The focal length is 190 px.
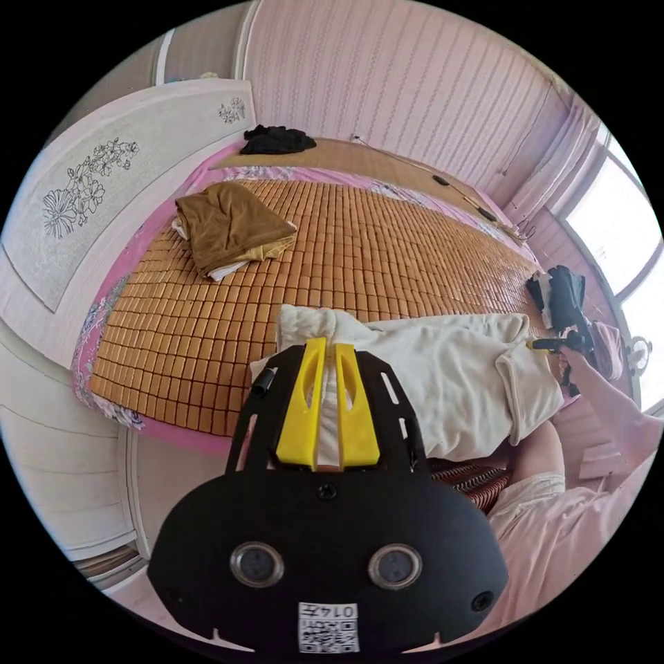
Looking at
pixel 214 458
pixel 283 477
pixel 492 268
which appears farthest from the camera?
pixel 492 268

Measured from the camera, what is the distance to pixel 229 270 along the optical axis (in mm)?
371

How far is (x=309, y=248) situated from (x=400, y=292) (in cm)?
24.9

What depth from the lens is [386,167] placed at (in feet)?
2.956

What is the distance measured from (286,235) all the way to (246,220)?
0.385 ft

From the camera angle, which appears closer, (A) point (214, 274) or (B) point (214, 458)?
(B) point (214, 458)

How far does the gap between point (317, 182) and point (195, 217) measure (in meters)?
0.504

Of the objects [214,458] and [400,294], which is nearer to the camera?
[214,458]

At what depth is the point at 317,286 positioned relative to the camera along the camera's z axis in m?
0.402

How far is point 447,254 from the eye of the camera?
1.879 feet

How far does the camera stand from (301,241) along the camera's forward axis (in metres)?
0.458

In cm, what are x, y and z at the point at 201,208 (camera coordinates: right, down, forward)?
(-36.7, -36.1, 39.1)

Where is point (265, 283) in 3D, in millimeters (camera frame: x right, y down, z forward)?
(-143, -116, 383)

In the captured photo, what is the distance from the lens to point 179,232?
389 mm

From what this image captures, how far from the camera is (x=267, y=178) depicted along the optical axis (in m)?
0.611

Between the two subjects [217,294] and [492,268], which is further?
[492,268]

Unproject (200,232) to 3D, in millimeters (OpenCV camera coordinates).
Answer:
(-321, -255, 360)

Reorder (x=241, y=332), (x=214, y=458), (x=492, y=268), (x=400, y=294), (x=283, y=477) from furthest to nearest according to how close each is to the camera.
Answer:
(x=492, y=268) > (x=400, y=294) > (x=241, y=332) > (x=214, y=458) > (x=283, y=477)

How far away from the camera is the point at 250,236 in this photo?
0.384 meters

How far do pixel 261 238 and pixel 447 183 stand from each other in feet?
4.836

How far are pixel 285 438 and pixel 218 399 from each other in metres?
0.282

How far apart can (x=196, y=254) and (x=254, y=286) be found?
0.160m

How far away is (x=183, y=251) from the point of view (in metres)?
0.383
